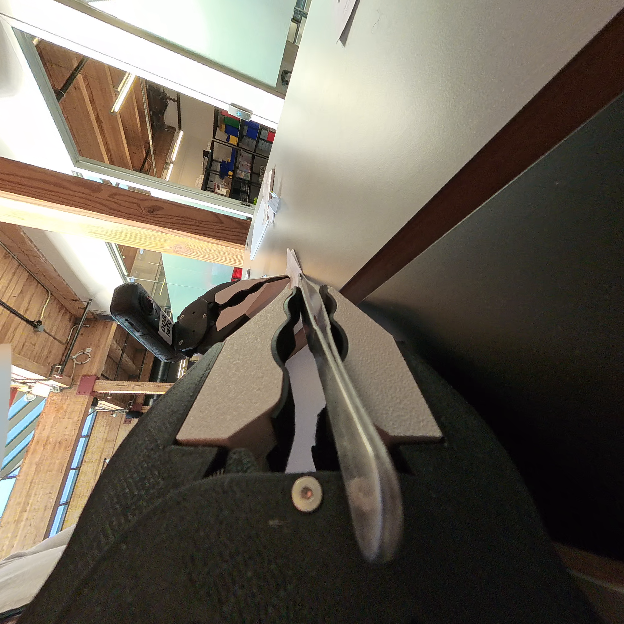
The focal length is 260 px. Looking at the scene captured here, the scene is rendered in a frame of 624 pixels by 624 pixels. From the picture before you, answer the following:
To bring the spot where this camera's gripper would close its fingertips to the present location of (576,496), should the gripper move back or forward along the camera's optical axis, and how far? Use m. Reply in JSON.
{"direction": "back", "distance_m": 0.096}

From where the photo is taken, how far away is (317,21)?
1.243 ft

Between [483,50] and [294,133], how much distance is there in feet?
1.25

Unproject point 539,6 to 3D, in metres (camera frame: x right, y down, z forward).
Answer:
(0.070, -0.093, 0.080)

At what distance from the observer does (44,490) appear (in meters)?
3.89

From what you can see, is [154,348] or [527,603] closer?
[527,603]

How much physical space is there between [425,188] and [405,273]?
3.8 centimetres

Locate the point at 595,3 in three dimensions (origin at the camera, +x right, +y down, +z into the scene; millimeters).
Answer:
(72, -79, 67)

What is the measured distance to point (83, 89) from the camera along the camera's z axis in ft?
11.53

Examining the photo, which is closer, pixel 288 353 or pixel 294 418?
pixel 288 353

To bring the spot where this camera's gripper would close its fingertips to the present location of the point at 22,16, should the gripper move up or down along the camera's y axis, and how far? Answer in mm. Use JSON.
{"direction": "up", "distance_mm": 1603}

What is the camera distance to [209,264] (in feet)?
12.04

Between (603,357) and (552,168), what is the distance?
51 millimetres

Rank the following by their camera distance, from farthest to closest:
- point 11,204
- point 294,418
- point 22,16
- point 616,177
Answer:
point 22,16
point 11,204
point 294,418
point 616,177

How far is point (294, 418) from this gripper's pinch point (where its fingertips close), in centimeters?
12.9

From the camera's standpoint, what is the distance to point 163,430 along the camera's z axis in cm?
6.6

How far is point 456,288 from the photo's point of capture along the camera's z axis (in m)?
0.09

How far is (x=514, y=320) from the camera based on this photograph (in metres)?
0.07

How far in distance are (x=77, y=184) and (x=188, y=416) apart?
1.38 m

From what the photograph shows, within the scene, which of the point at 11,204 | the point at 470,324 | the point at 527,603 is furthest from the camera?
the point at 11,204

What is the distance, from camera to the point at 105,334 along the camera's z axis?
4997 millimetres

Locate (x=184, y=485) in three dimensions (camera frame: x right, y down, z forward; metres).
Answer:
(-0.027, 0.036, 0.055)

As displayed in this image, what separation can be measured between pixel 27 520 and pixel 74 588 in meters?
6.16

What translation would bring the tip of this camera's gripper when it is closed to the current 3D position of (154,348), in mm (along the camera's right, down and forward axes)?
(-184, 56, 155)

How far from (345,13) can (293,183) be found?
169mm

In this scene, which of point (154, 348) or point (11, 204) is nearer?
point (154, 348)

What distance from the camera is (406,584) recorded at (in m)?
0.04
